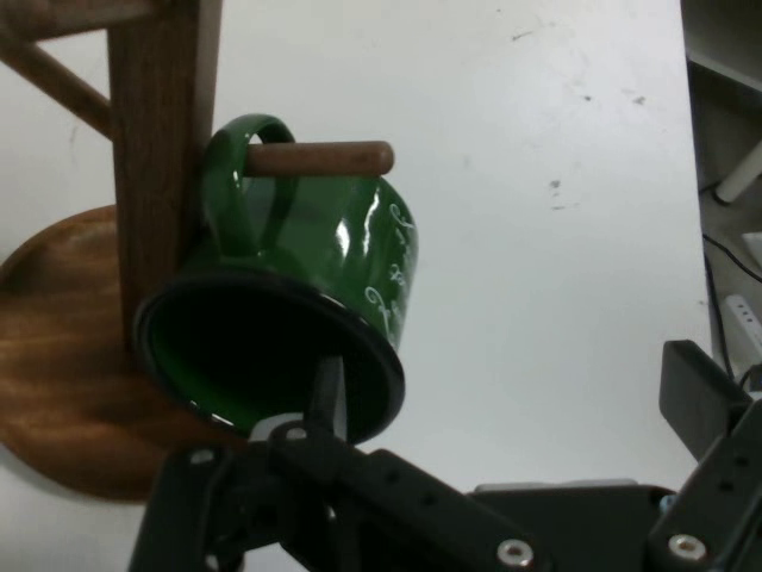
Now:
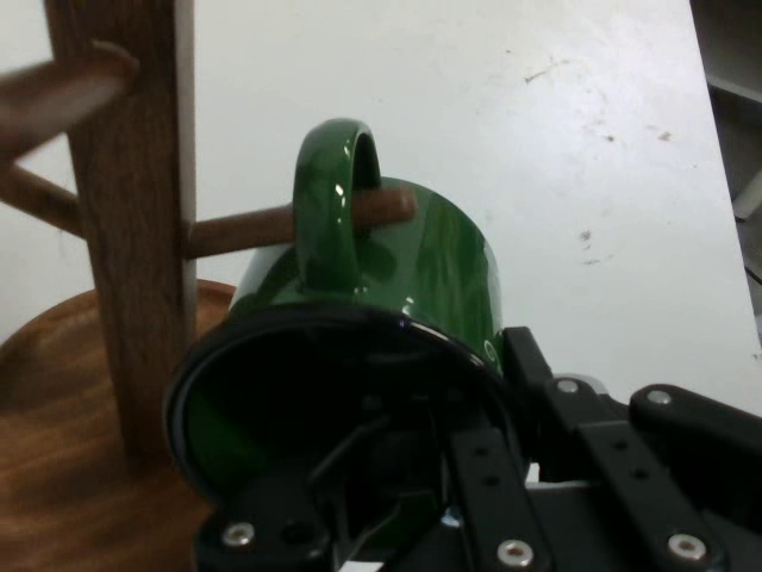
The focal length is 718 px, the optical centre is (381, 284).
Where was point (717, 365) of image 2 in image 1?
[663, 307]
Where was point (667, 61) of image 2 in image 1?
[649, 31]
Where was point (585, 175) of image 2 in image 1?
[560, 130]
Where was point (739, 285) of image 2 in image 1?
[693, 239]
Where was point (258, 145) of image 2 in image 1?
[256, 78]
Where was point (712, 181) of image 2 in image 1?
[679, 145]
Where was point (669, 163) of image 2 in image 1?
[640, 125]
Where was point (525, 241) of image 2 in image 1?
[498, 184]
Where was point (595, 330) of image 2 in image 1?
[555, 268]
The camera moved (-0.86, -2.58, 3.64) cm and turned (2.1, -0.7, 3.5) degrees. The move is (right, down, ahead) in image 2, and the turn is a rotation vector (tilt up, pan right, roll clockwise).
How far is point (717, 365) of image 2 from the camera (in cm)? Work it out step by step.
Same point in image 1: (663, 307)
Lens distortion: small
Without the rotation = (663, 307) rotated by (-2.1, 0.7, -3.5) degrees = (675, 316)
Shift in y = 316 - 365 = -49 px
Pixels from centre = 316 - 284 = 32 px
Depth = (focal length * move down - pixels from centre * move ahead) / shift = (718 * (-2.58) - 32 * 3.64) / (-49) = (-1852.44 - 116.48) / (-49) = -1968.92 / (-49) = 40.2 cm
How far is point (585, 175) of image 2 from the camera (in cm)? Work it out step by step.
Same point in image 1: (560, 130)
Lens distortion: small
Without the rotation = (560, 130) rotated by (-2.1, 0.7, -3.5) degrees = (559, 146)
Shift in y = 146 - 175 = -29 px
Pixels from centre = 146 - 284 = -138 px
Depth = (focal length * move down - pixels from centre * move ahead) / shift = (718 * (-2.58) - (-138) * 3.64) / (-29) = (-1852.44 - (-502.32)) / (-29) = -1350.12 / (-29) = 46.6 cm
